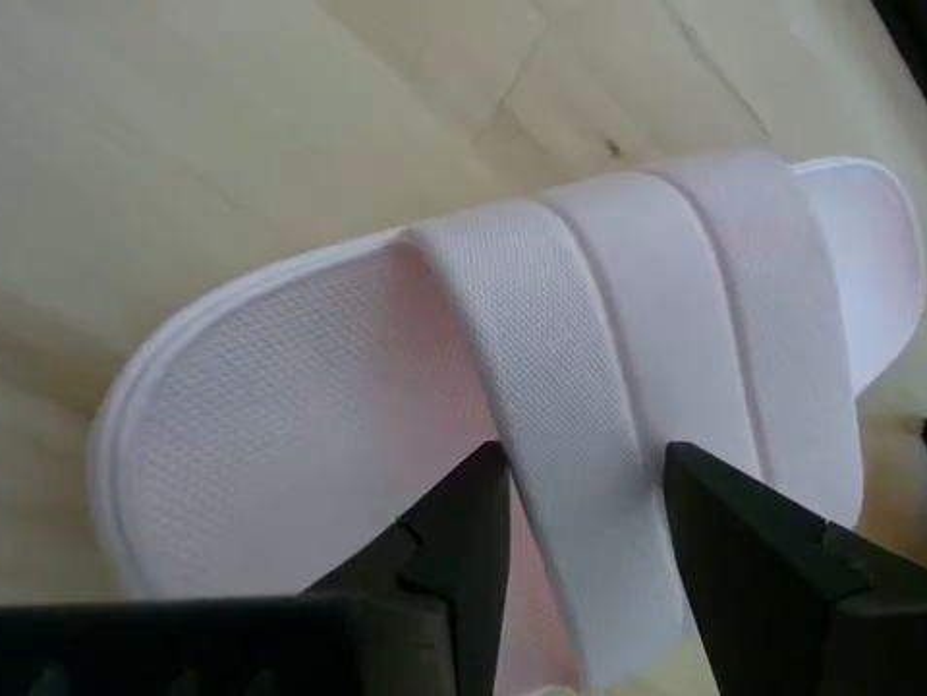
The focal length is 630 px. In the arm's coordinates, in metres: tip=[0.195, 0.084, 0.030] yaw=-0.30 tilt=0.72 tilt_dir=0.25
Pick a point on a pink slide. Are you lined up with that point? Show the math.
Pink slide: at (487, 368)
Spot straight below the gripper: (589, 463)
Offset right in the picture ≈ -0.021 m
Offset up in the picture ≈ 0.017 m
Picture right, in the arm's axes = (cos(yaw), sin(yaw)) = (cos(-0.30), sin(-0.30)) = (0.955, -0.296)
Picture up, in the arm's axes = (-sin(yaw), cos(yaw)) = (0.296, 0.955)
Move = offset right · picture right + offset up · picture up = -0.021 · (0.955, -0.296) + 0.017 · (0.296, 0.955) = (-0.015, 0.022) m
New position = tip + move = (0.195, 0.084) + (-0.015, 0.022) = (0.180, 0.106) m
Distance to move = √((-0.015)² + 0.022²) = 0.027 m
Lined up (within 0.02 m)? 0.027 ≥ 0.02, so no
